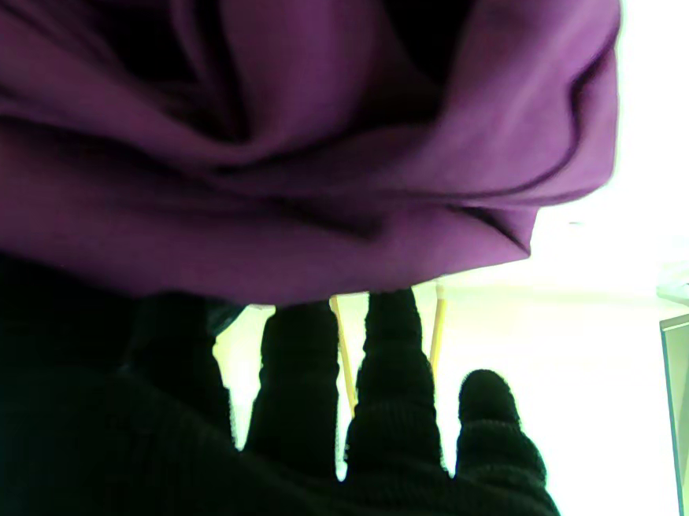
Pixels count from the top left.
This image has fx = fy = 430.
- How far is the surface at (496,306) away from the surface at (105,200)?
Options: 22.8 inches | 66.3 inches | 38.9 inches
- 22.8 inches
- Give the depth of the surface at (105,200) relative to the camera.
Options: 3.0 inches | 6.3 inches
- 3.0 inches
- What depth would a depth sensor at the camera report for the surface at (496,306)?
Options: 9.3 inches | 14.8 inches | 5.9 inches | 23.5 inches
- 23.5 inches
